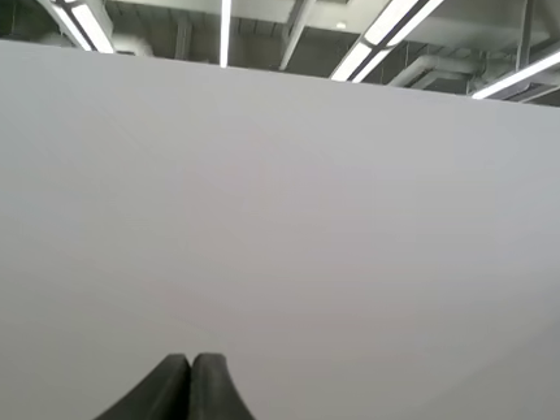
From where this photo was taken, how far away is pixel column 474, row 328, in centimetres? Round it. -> Roughly 50 centimetres
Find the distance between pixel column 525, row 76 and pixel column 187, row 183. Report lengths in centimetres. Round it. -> Roughly 293 centimetres
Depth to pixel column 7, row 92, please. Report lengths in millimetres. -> Roughly 446 millimetres
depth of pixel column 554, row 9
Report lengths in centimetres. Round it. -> Roughly 308 centimetres
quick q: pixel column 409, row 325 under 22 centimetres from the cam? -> No
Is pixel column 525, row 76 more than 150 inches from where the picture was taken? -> No
